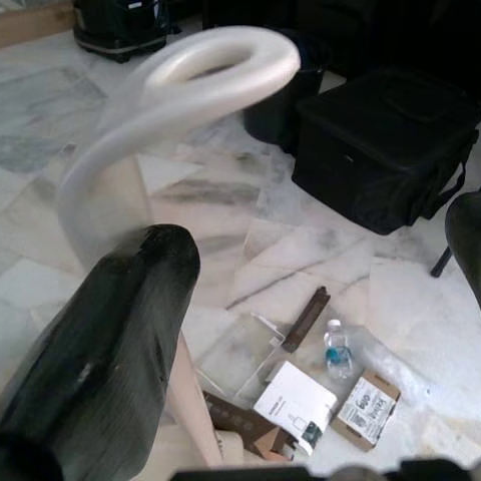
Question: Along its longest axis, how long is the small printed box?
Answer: Roughly 5 inches

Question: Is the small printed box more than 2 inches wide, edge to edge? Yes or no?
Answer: Yes

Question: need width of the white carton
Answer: Roughly 5 inches

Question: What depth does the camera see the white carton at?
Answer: Roughly 29 inches

